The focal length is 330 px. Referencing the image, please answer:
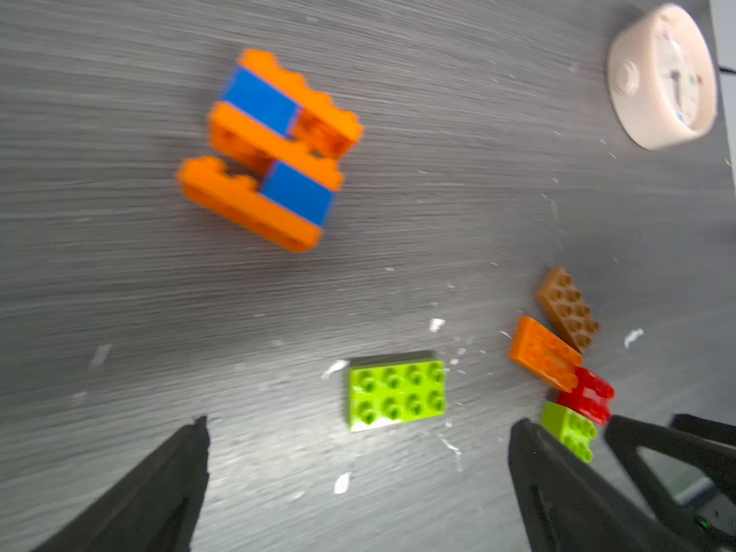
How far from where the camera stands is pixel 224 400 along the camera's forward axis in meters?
0.162

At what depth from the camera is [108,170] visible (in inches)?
5.61

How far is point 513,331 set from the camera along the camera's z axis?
0.847ft

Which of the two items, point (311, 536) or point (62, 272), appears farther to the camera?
point (311, 536)

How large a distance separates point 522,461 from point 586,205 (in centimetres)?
28.7

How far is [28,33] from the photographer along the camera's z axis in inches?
5.13

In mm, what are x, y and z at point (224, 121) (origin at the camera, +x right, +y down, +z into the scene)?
(-63, -64, 138)

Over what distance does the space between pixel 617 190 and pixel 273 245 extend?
13.62 inches

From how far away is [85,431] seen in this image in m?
0.136

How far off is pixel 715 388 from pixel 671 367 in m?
0.099

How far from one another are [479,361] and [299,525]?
148mm

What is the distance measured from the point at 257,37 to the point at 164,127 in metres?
0.073

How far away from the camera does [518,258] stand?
26.5 centimetres

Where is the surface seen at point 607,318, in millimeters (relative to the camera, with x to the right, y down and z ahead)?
(220, 36, 316)

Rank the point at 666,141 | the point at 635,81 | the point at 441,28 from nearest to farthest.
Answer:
the point at 441,28, the point at 635,81, the point at 666,141

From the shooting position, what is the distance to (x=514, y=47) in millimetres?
277

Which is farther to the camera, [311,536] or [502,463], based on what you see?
[502,463]

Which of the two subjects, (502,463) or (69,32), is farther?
(502,463)

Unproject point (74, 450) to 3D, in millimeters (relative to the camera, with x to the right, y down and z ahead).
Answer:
(-124, 69, 134)

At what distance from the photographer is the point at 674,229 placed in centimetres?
38.5

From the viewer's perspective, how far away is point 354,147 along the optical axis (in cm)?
20.2

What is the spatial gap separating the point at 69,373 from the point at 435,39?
0.943 ft

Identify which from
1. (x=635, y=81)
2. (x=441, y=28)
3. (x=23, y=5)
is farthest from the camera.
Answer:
(x=635, y=81)
